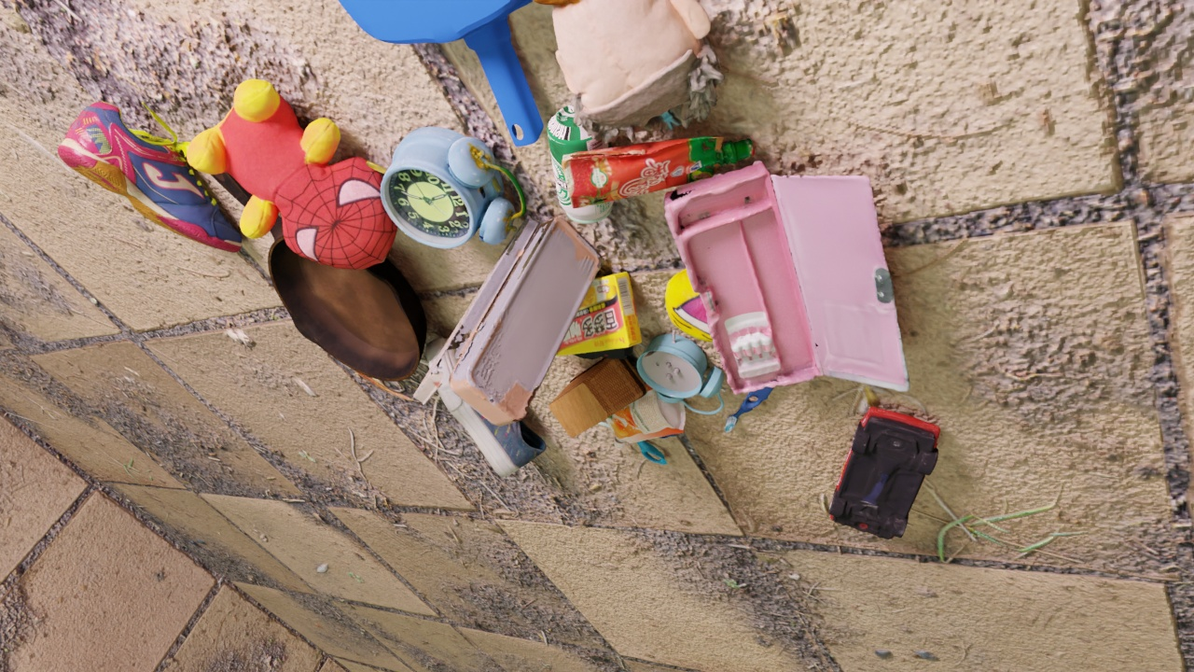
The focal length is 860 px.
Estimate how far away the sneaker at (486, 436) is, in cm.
112.8
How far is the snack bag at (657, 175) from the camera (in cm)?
69.6
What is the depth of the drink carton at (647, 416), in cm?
102.8
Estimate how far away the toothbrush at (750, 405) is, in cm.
94.1
